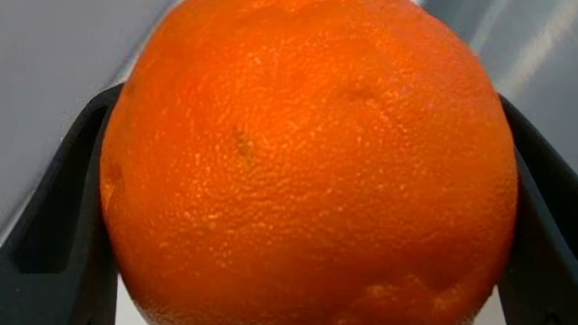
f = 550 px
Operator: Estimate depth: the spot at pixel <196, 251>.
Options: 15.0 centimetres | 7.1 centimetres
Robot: 7.1 centimetres
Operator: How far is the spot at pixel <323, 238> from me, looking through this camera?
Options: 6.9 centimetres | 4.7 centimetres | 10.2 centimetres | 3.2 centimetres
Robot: 6.9 centimetres
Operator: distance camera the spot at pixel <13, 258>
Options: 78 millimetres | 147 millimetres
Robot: 78 millimetres
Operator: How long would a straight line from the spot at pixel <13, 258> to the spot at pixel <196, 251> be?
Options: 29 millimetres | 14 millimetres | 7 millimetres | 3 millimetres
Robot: 29 millimetres
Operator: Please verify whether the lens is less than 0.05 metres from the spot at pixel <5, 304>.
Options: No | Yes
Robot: No
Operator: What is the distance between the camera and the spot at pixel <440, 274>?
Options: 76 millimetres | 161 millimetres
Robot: 76 millimetres
